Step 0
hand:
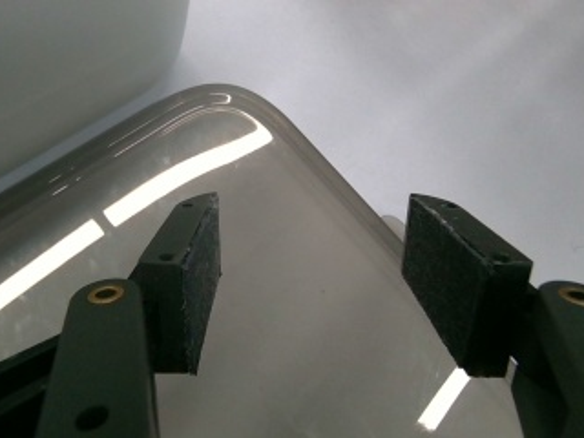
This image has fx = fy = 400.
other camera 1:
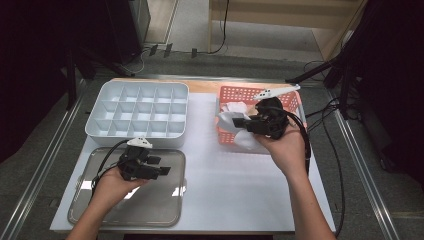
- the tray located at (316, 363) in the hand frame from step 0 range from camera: 150 mm
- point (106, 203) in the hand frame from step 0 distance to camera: 145 mm
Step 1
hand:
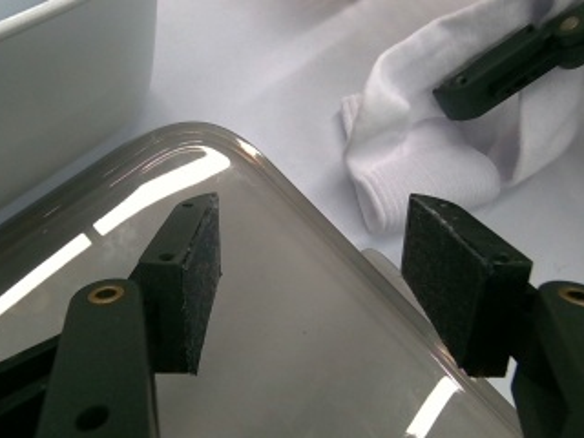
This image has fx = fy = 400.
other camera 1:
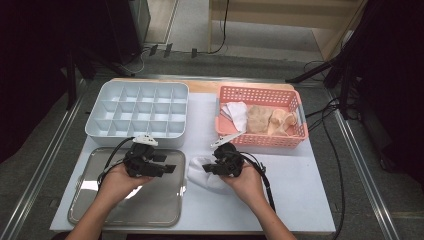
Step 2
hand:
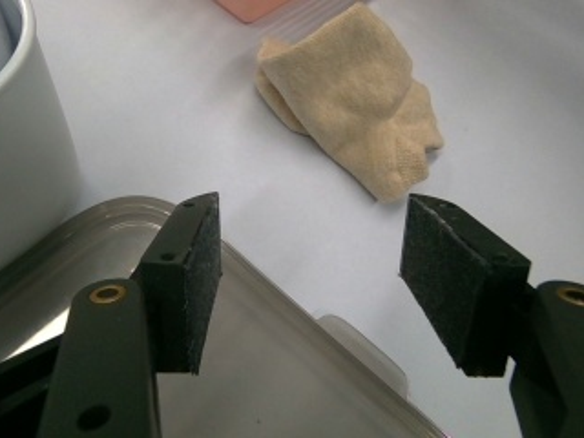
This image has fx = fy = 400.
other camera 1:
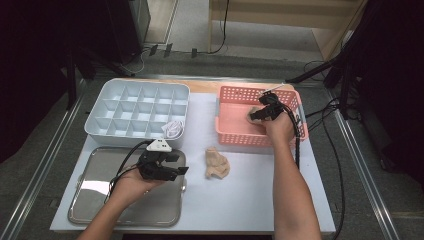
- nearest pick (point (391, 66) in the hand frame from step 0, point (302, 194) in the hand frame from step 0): point (302, 194) in the hand frame from step 0
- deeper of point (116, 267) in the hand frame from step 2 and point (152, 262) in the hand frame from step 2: point (116, 267) in the hand frame from step 2
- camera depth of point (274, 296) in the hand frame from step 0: 153 mm
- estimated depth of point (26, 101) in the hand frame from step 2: 99 mm
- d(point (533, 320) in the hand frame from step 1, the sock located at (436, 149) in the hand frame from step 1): 132 mm
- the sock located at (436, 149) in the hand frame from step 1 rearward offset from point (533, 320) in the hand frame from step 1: 120 mm
